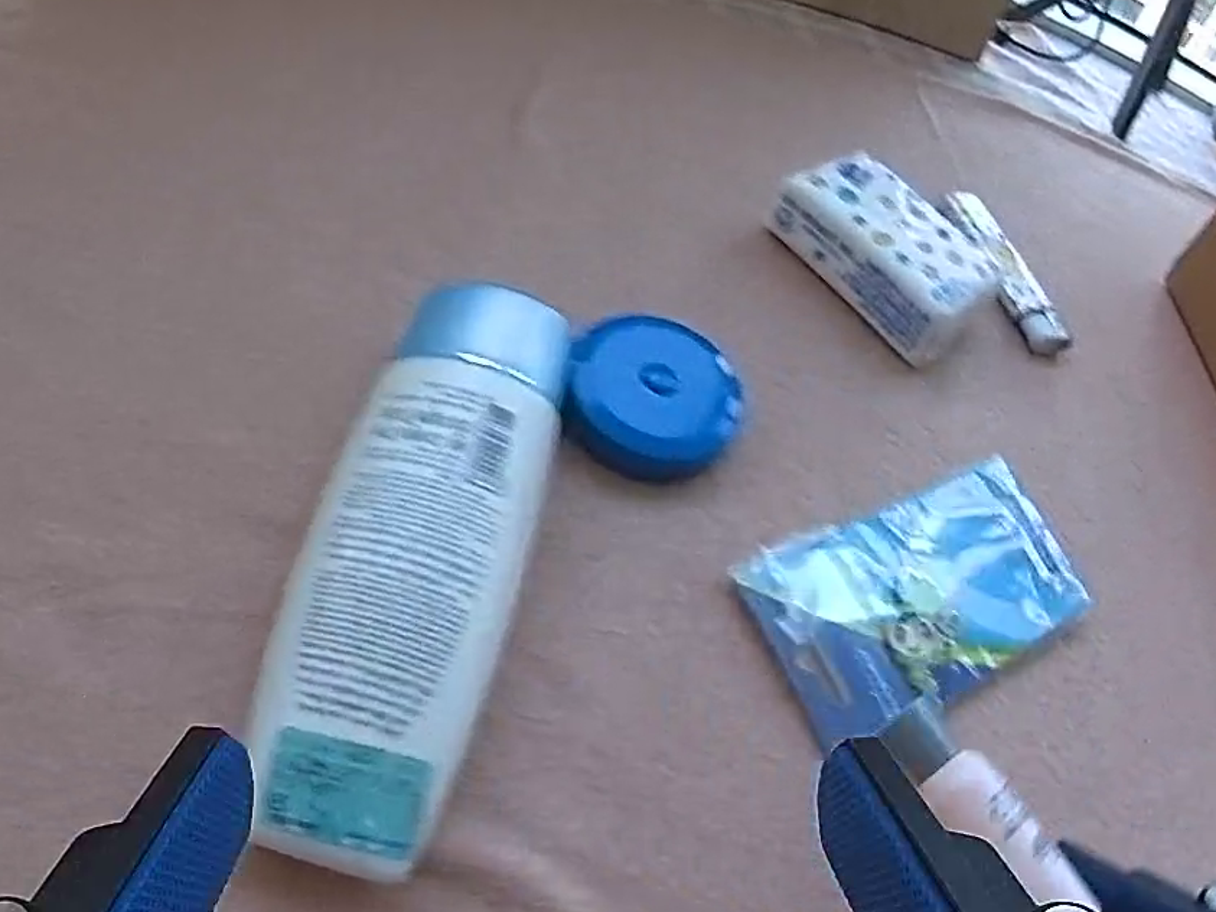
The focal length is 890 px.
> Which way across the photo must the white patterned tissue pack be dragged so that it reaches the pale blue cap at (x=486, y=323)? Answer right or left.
left
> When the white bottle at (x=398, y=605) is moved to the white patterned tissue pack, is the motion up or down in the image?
up
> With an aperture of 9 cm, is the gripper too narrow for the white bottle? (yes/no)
no
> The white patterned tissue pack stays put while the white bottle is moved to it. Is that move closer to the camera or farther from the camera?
farther
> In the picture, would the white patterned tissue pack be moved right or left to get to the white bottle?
left
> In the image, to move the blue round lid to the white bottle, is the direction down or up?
down
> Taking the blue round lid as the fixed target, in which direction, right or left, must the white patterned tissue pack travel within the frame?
left
